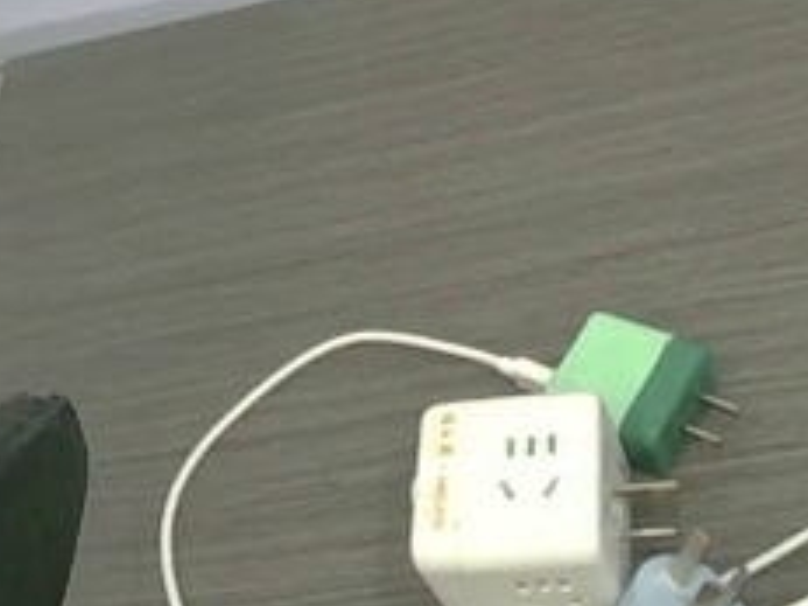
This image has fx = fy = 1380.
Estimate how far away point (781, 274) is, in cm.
49.2
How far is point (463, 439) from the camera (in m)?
0.416
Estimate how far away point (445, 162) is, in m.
0.566
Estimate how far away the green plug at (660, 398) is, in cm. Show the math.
True size: about 5.7 cm
Opposite edges: (580, 326), (704, 439)
Size in the image = sqrt((704 - 580)^2 + (439 - 326)^2) = 168 px
Depth = focal length * true size / size in the image = 1380 * 5.7 / 168 = 46.8 cm
